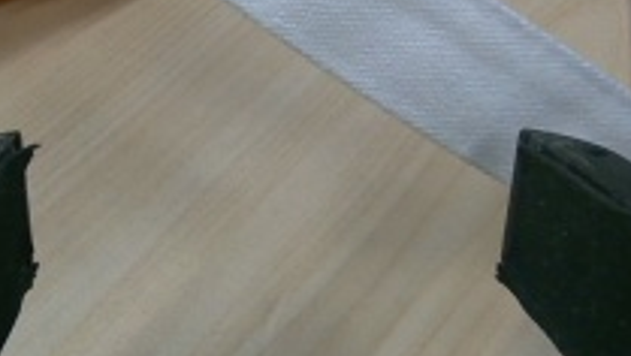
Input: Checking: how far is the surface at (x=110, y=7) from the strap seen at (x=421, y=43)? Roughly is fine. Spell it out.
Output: ten centimetres
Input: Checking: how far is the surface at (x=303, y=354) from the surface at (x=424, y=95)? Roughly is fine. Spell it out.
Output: six centimetres
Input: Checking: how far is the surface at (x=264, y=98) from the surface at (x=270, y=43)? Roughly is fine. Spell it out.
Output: two centimetres
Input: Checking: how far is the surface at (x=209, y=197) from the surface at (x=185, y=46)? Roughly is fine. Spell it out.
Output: five centimetres
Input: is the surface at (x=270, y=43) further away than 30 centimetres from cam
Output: nope
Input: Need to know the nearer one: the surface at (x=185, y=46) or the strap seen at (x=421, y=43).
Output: the strap seen at (x=421, y=43)
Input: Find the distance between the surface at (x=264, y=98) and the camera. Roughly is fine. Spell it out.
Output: seventeen centimetres
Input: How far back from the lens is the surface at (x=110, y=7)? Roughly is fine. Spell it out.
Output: eighteen centimetres
